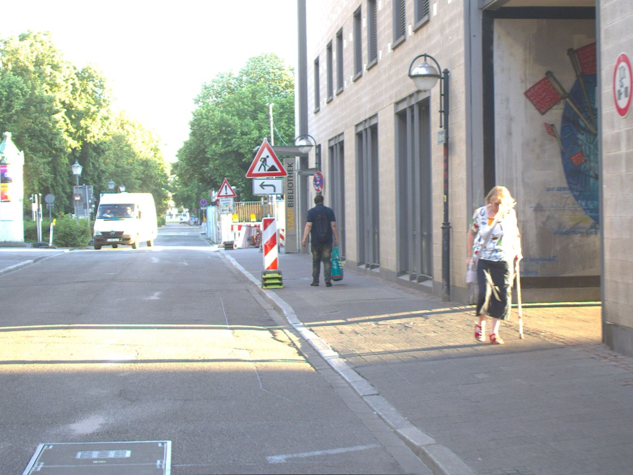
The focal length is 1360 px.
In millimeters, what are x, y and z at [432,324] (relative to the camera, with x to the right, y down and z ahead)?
(1481, 1106, 17357)

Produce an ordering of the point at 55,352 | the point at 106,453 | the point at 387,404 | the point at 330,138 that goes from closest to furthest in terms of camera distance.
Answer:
the point at 106,453
the point at 387,404
the point at 55,352
the point at 330,138

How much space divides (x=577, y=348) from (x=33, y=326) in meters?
8.29

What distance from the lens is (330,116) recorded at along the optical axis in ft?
133

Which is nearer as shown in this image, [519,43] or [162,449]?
[162,449]

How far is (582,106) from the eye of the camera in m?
19.4

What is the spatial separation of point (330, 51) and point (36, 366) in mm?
27467

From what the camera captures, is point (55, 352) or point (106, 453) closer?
point (106, 453)

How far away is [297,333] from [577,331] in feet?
13.0

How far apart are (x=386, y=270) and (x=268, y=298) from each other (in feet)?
14.1

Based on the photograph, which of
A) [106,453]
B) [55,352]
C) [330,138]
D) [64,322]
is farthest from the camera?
[330,138]

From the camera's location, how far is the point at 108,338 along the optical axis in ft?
55.1

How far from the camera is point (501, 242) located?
14287mm

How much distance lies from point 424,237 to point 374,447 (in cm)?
1548

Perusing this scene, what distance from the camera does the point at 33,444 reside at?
9133 millimetres

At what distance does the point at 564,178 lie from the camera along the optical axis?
764 inches

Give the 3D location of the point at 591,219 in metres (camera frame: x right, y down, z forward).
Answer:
(3.95, -0.26, 19.50)

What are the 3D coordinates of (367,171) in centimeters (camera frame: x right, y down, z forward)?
(121, -155, 3191)

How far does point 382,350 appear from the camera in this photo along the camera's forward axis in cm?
1484

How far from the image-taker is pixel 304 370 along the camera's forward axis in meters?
13.6

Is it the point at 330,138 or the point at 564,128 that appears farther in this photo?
the point at 330,138

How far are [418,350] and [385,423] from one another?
14.6 ft

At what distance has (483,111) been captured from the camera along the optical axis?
19.3 meters
